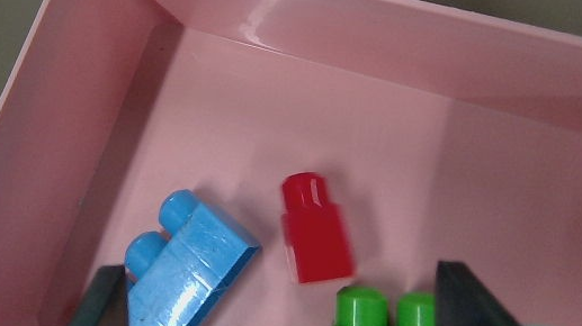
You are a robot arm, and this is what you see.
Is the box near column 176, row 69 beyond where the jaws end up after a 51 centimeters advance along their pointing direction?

Nope

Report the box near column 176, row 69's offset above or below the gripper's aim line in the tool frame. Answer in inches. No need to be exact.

Move the gripper 2 inches up.

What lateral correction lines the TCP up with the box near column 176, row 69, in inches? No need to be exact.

That's 2 inches to the left.

